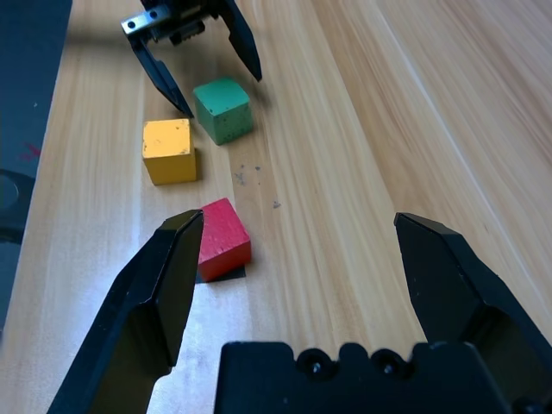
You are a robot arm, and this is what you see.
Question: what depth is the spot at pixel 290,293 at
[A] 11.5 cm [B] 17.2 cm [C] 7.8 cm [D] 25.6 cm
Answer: D

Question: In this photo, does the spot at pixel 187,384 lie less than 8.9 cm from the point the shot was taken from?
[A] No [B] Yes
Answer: A

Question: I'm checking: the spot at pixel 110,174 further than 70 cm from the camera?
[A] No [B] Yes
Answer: A

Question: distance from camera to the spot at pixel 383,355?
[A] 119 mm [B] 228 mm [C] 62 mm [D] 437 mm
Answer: C

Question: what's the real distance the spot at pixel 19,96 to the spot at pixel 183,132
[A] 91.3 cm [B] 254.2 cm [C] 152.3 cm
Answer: C

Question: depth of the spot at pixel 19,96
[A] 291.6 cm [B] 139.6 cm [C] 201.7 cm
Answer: B

